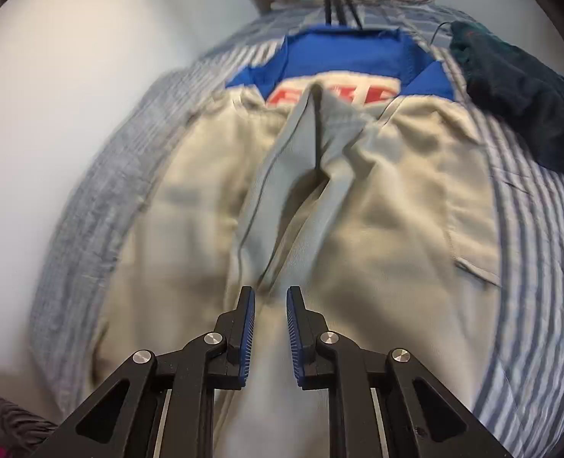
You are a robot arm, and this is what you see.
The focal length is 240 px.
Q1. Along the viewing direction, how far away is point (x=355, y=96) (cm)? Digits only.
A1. 21

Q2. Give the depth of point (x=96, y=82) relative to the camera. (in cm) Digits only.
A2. 34

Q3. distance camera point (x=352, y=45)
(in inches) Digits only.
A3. 11

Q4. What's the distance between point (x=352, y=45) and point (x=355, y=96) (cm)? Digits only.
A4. 16

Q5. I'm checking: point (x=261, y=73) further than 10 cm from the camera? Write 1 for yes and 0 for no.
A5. 1

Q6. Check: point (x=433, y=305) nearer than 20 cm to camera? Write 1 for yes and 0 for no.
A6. 1

